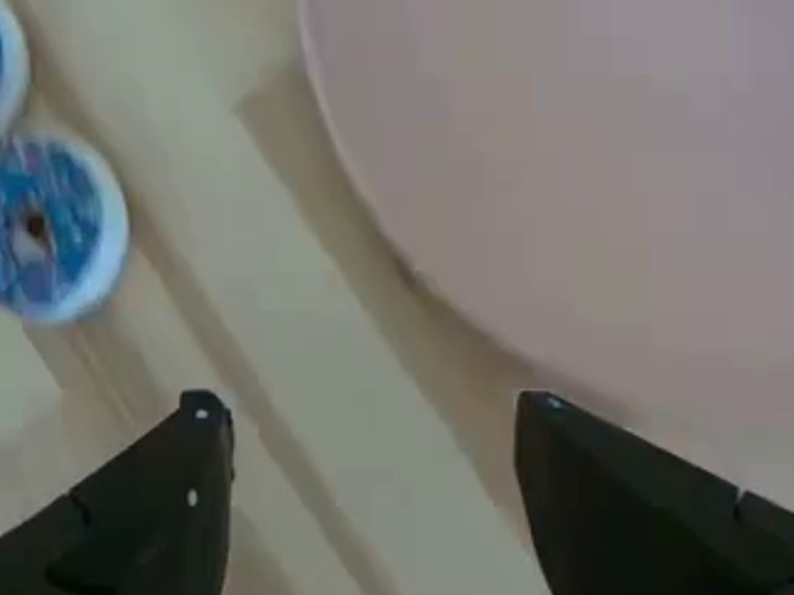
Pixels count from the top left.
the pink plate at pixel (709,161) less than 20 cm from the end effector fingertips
yes
